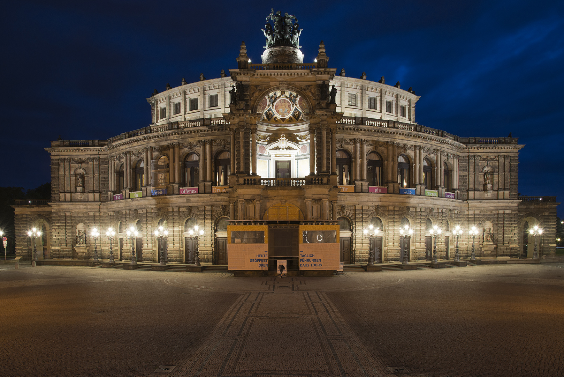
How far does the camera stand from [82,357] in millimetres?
11852

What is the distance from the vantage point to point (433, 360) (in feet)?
37.8

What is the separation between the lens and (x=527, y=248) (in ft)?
159

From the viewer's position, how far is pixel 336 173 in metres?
33.8

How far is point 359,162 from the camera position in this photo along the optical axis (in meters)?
39.7

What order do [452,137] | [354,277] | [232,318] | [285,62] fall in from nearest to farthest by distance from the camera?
1. [232,318]
2. [354,277]
3. [285,62]
4. [452,137]

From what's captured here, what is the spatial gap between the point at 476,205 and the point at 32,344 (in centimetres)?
4963

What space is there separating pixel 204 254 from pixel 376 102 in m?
32.9

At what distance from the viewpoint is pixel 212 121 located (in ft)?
136

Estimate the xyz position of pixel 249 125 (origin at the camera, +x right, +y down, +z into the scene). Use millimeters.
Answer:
(-3445, -6614, 34312)

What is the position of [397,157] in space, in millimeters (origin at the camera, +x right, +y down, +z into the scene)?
(14551, -3852, 41000)

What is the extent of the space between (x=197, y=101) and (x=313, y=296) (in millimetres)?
36225

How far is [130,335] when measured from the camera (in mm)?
14094

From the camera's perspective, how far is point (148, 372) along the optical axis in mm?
10648

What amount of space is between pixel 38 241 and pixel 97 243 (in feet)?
37.1

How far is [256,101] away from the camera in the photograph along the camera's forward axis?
3450 cm

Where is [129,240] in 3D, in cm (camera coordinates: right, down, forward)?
(-2039, 695, 4331)

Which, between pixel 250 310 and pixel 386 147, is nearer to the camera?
pixel 250 310

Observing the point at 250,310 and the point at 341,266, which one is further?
the point at 341,266

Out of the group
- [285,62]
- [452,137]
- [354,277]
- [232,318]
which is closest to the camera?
[232,318]

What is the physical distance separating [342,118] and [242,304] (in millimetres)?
27134

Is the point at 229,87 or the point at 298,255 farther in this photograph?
the point at 229,87

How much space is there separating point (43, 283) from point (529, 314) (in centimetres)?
3557
